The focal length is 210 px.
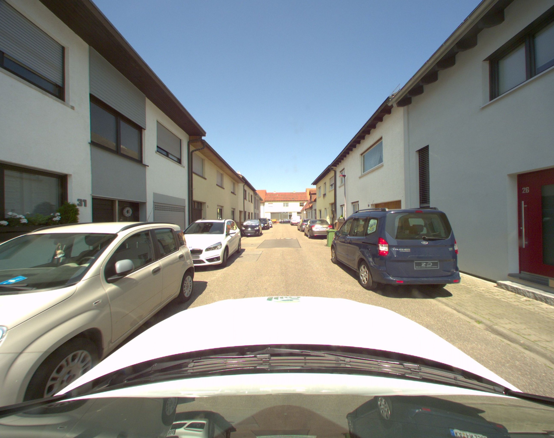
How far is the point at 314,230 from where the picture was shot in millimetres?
14870

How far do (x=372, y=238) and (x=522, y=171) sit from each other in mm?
3373

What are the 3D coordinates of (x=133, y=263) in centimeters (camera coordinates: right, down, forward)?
(-171, 52, 240)

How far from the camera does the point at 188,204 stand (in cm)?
1072

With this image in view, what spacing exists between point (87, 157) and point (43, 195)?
4.00ft

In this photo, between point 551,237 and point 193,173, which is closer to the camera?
point 551,237

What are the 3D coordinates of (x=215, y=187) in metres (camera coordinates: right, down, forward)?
(-4.85, -2.24, 15.39)

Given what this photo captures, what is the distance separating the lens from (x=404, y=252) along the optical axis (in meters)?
3.87

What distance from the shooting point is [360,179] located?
12580 mm

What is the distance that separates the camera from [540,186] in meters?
4.10

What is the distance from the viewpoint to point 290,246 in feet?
35.4

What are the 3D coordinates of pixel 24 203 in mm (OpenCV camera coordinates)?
(-5369, -289, 4348)

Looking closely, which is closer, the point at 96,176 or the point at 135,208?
the point at 96,176

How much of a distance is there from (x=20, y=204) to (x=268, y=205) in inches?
2185

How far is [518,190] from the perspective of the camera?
4.40 m

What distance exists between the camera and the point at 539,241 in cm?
409

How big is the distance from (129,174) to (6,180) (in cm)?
293

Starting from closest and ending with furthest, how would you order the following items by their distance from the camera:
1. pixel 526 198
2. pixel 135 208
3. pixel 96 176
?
pixel 526 198, pixel 96 176, pixel 135 208

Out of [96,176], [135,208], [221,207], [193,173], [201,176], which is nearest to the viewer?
[96,176]

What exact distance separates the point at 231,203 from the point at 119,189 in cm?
1406

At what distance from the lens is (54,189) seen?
4909mm

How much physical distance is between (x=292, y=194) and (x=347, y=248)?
2268 inches

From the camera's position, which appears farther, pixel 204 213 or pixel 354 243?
pixel 204 213
